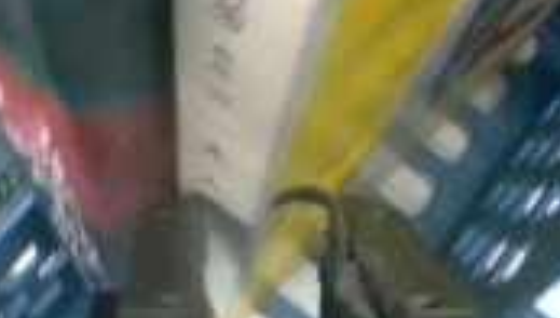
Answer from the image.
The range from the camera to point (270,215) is 4 inches.
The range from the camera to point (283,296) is 9 inches.
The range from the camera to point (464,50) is 6 inches.
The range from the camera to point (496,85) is 10 inches.
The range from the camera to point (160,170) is 3 inches.
